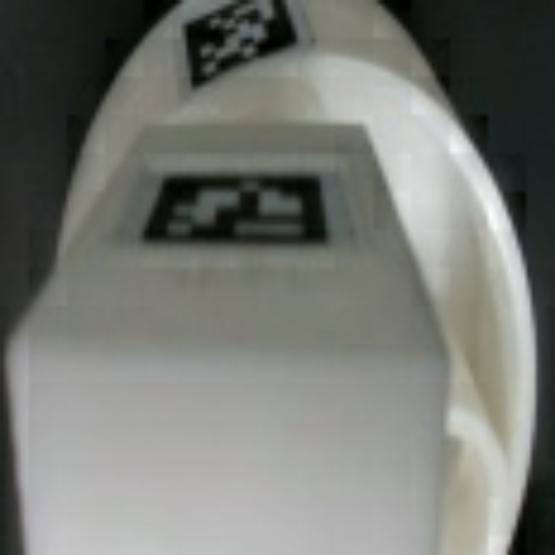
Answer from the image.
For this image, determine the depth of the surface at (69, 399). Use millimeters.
It's roughly 60 mm from the lens.

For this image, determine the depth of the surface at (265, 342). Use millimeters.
It's roughly 62 mm from the lens.

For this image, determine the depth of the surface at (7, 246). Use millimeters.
It's roughly 163 mm from the lens.

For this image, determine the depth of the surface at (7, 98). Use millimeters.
It's roughly 154 mm from the lens.

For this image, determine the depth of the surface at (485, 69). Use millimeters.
It's roughly 174 mm from the lens.

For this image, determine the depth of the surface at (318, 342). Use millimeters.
It's roughly 62 mm from the lens.

